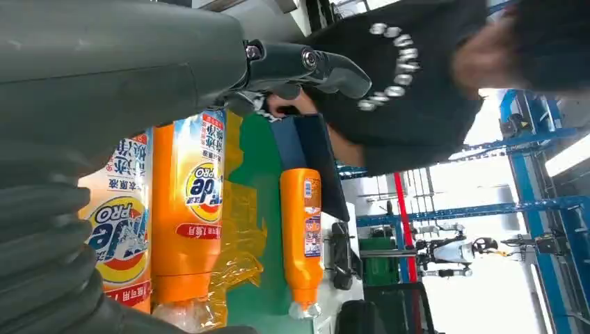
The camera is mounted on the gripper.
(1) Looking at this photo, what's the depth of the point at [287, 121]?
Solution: Approximately 62.9 centimeters.
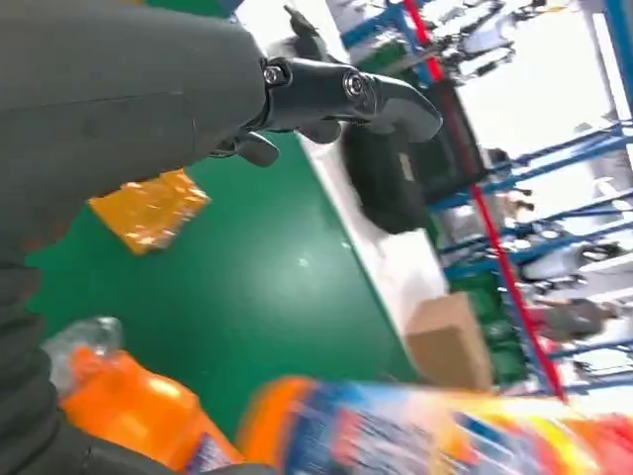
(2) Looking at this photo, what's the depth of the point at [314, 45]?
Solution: Approximately 80.0 centimeters.
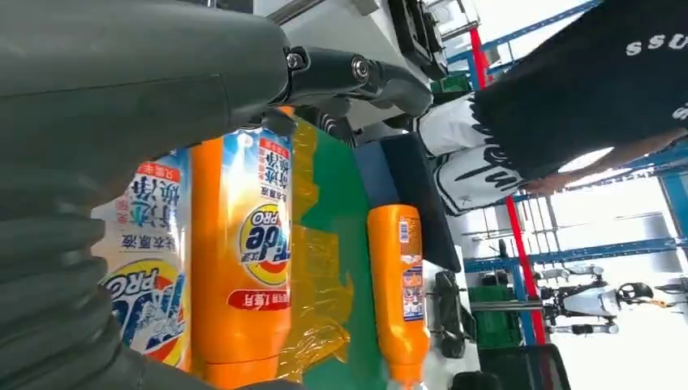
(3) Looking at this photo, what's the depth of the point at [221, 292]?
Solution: Approximately 22.9 centimeters.
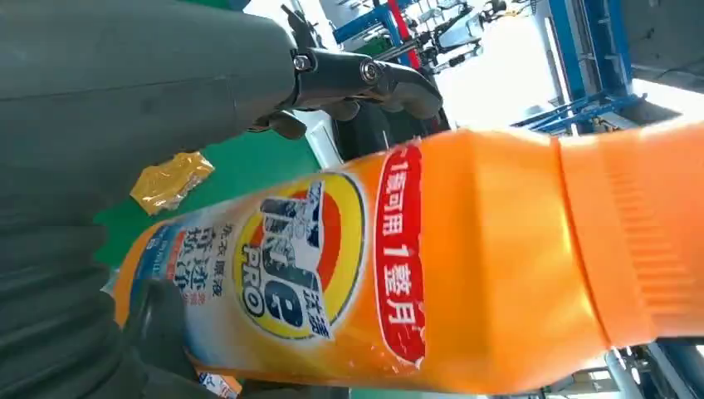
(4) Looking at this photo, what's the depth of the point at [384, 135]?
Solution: Approximately 95.2 centimeters.
